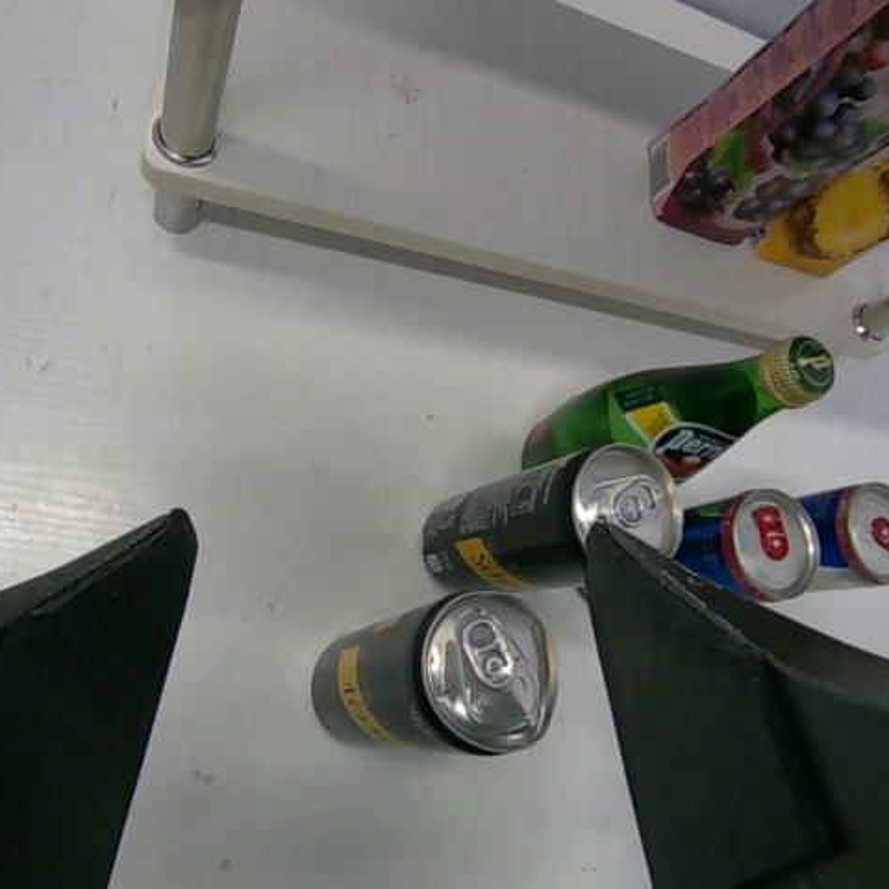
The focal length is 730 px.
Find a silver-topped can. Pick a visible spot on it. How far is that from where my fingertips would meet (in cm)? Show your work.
Where the fingertips would meet: pixel (386, 535), depth ~ 14.9 cm
Silver-topped can: pixel (869, 528), depth ~ 35.7 cm
Ahead = object depth - fingertip depth = 35.7 - 14.9 = 20.8 cm
Right of the fingertips ~ 23.1 cm
Down from the fingertips ~ 2.2 cm
Straight-line distance = sqrt(ahead**2 + right**2 + down**2) = sqrt(20.8**2 + 23.1**2 + 2.2**2) = 31.2 cm
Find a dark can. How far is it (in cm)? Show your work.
Location: (512, 536)
Edge pixels: (531, 468), (570, 586)
Size in the image = sqrt((570 - 531)**2 + (586 - 468)**2) = 124 px
Physical size ~ 5.2 cm
Depth = focal length * physical size / size in the image = 730 * 5.2 / 124 = 30.6 cm
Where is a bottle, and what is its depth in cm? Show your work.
Location: (684, 415)
Edge pixels: (668, 370), (691, 474)
Size in the image = sqrt((691 - 668)**2 + (474 - 370)**2) = 107 px
Physical size ~ 5.2 cm
Depth = focal length * physical size / size in the image = 730 * 5.2 / 107 = 35.5 cm
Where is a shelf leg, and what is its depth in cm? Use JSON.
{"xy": [215, 54], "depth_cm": 28.5}
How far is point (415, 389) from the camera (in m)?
0.430
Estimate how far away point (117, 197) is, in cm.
39.2
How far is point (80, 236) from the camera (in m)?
0.379
